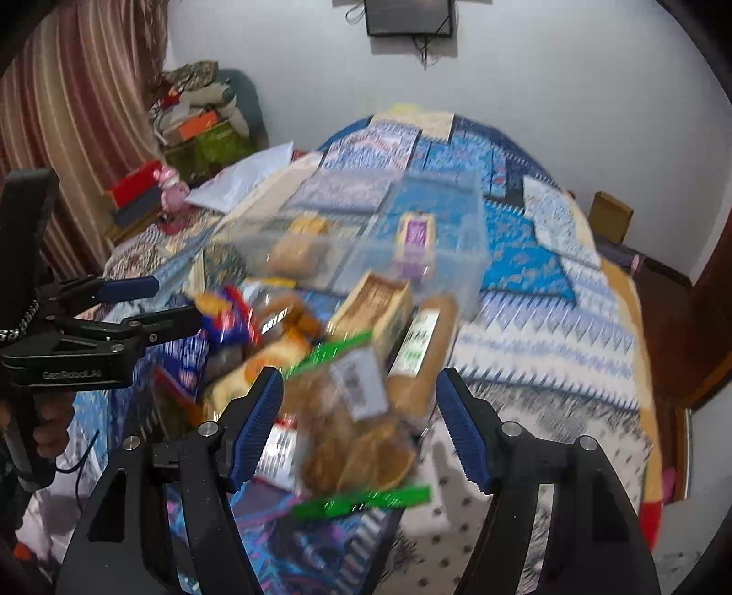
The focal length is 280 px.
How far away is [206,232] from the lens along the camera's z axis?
0.518 metres

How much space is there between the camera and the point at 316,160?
51.9 centimetres

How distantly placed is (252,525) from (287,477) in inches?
1.90

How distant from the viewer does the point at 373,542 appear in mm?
126

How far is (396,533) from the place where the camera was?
0.427 feet

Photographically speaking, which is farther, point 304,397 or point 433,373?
point 433,373

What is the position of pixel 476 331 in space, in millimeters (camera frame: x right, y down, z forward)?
(108, 25, 243)

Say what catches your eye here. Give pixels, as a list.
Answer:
- clear plastic bin [439,266]

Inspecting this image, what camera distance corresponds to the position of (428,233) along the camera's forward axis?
0.976ft

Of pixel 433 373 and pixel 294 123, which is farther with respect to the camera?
pixel 294 123

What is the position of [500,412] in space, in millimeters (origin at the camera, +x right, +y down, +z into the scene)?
(102, 77, 173)

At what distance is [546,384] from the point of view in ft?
0.591

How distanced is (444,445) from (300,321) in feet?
0.456

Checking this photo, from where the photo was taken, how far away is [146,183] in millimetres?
839

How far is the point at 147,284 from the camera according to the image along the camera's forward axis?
185 millimetres

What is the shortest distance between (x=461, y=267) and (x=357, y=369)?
0.119 m

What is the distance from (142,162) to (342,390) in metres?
1.955
